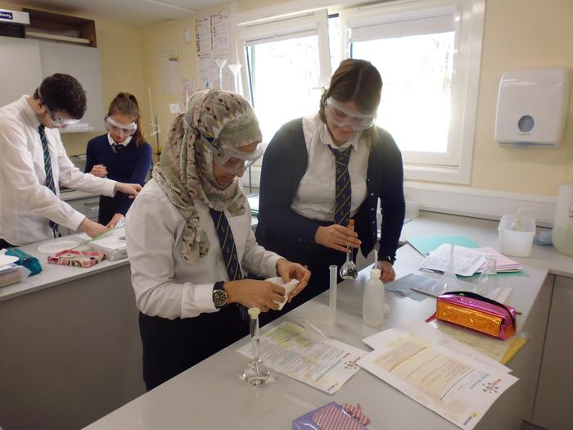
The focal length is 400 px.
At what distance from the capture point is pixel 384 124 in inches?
110

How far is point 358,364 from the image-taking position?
1.06 metres

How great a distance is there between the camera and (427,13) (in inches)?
93.5

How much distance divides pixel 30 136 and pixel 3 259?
2.37ft

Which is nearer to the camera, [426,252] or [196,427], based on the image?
[196,427]

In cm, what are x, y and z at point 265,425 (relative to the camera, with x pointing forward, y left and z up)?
(86, 5, -45)

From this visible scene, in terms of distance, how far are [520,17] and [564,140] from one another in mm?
691

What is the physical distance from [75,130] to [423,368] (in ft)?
12.0

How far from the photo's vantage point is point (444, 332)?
1213 millimetres

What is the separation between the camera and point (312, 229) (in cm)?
149

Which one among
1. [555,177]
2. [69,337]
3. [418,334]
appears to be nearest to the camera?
[418,334]

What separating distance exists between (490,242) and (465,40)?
1.18 meters

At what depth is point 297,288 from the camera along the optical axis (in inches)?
47.7

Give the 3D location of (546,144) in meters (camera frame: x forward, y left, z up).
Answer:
(2.06, -1.36, 0.37)

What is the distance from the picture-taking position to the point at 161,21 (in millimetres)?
3938

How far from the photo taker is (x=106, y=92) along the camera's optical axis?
410 centimetres

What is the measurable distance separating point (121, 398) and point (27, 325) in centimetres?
62

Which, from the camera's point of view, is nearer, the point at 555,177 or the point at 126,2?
the point at 555,177

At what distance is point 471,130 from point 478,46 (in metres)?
0.47

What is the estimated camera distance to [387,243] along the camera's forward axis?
1.68m

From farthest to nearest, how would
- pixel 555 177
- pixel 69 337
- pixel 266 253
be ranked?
1. pixel 555 177
2. pixel 69 337
3. pixel 266 253

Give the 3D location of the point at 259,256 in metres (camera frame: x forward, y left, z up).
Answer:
(1.42, 0.10, -0.15)

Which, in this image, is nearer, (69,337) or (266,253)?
(266,253)
